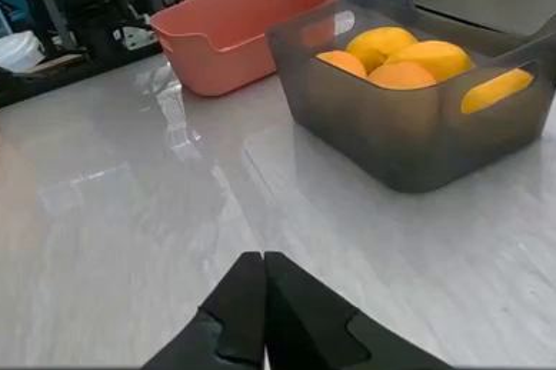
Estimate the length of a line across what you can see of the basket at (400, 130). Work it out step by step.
Physical size ≈ 19.0 cm
Edge pixels: (279, 68), (547, 110)
Apparent size = √((547 - 279)² + (110 - 68)²) = 271 px
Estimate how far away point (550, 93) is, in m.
0.289
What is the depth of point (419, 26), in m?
0.405
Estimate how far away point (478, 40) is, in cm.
35.8
